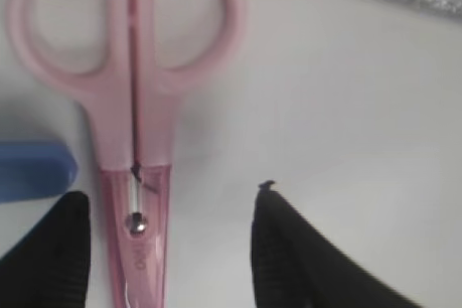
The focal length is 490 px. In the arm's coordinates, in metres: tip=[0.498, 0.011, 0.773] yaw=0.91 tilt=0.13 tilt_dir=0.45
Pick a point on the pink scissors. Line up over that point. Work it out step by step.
Pink scissors: at (137, 104)
Where the gripper would land: (165, 194)
Gap right in the image ≈ -0.007 m
Gap up in the image ≈ 0.027 m
Image right, in the arm's axes = (cos(yaw), sin(yaw)) = (cos(0.91), sin(0.91)) = (0.614, 0.790)
Image up, in the arm's axes = (-sin(yaw), cos(yaw)) = (-0.790, 0.614)
Move = gap right × image right + gap up × image up = -0.007 × (0.614, 0.790) + 0.027 × (-0.790, 0.614) = (-0.026, 0.011) m
New position = tip + move = (0.498, 0.011) + (-0.026, 0.011) = (0.472, 0.022) m
Distance to move = √((-0.026)² + 0.011²) = 0.028 m
Lined up before the move (within 0.02 m)? 0.028 ≥ 0.02, so no
